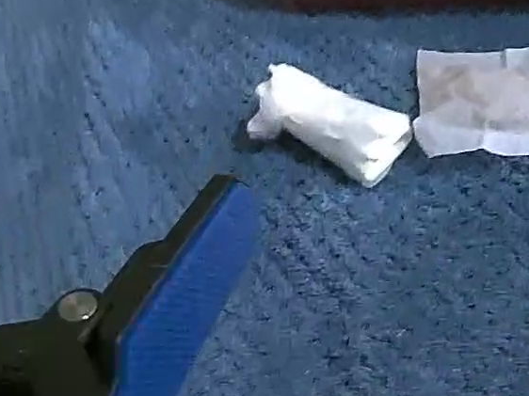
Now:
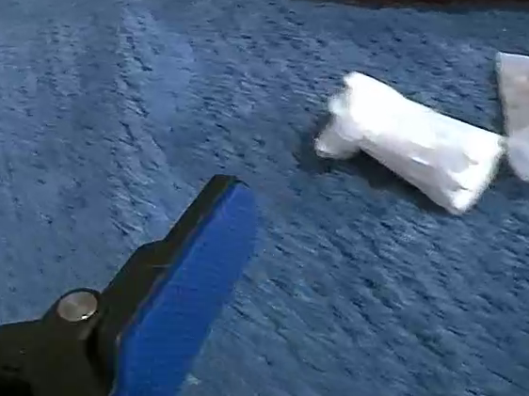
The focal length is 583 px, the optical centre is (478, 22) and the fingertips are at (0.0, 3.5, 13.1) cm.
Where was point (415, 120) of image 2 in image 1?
[331, 102]
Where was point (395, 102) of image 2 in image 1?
[318, 90]
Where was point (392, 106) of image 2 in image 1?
[313, 92]
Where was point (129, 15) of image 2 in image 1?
[94, 26]
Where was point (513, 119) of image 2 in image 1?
[424, 105]
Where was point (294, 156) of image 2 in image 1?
[231, 140]
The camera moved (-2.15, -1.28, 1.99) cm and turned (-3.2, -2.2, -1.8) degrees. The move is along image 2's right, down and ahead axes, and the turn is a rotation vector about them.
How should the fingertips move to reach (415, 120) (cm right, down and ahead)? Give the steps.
In image 1: (331, 102)
Lens distortion: small
Corrected for the turn = (331, 102) rotated by (3.2, 2.2, 1.8) degrees = (353, 64)
Shift in x = 353 − 415 = -62 px
Pixels from centre = 353 − 478 = -125 px
Depth = (focal length × move right − pixels from centre × move ahead) ÷ shift = (583 × (-2.15) − (-125) × 1.99) ÷ (-62) = (-1253.45 − (-248.75)) ÷ (-62) = -1004.7 ÷ (-62) = 16.2 cm
Right of the camera = (x − centre x) × depth ÷ focal length = (415 − 478) × 16.2 ÷ 583 = -1.8 cm
Down from the camera = (y − centre y) × depth ÷ focal length = (120 − 22) × 16.2 ÷ 583 = 2.7 cm
Offset = (right, down, depth) − fingertips = (-1.8, 2.7, 16.2) − (0.0, 3.5, 13.1) = (-1.8, -0.8, 3.1) cm
Between the fingers? no
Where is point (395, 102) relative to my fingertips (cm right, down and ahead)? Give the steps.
In image 1: (318, 90)
Lens distortion: too large to triangulate
Depth by eye ≈ 16.1 cm
Right of the camera = (x − centre x) × depth ÷ focal length = (395 − 478) × 16.1 ÷ 583 = -2.3 cm
Down from the camera = (y − centre y) × depth ÷ focal length = (102 − 22) × 16.1 ÷ 583 = 2.2 cm
Offset = (right, down, depth) − fingertips = (-2.3, 2.2, 16.1) − (0.0, 3.5, 13.1) = (-2.3, -1.3, 3.0) cm
Between the fingers? no
